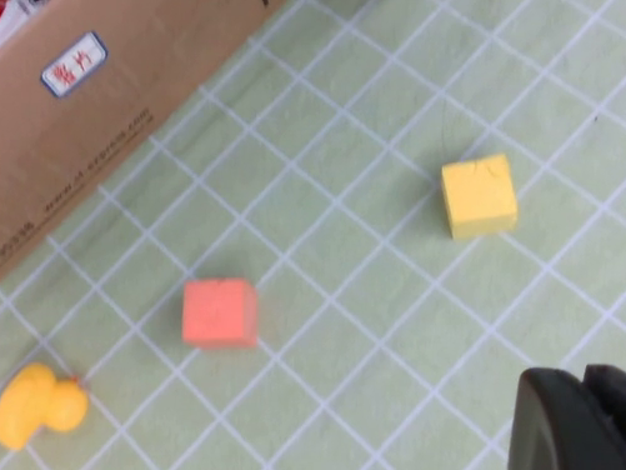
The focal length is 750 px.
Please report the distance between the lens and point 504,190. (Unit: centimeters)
42.4
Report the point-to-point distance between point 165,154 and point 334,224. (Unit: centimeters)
13.0
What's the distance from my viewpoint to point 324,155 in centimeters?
49.2
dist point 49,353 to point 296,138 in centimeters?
21.4
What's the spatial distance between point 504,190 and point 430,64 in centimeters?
11.8
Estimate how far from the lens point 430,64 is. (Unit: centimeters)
49.8
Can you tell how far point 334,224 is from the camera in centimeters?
47.5
